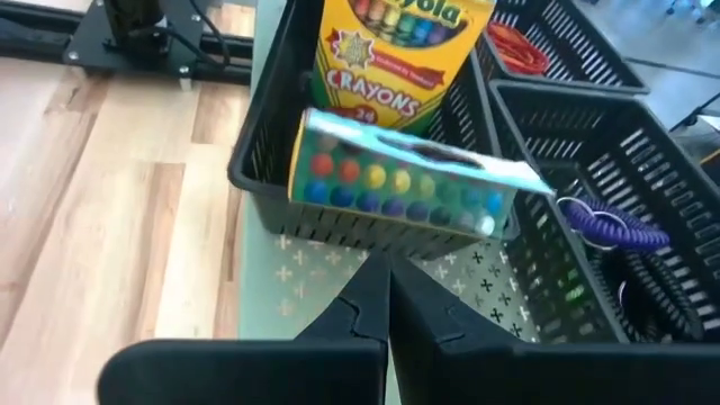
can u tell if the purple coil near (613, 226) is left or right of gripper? Right
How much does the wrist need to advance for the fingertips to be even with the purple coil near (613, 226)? 8.1 centimeters
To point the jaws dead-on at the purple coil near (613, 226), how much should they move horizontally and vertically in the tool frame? 12.7 centimeters right, 2.3 centimeters down
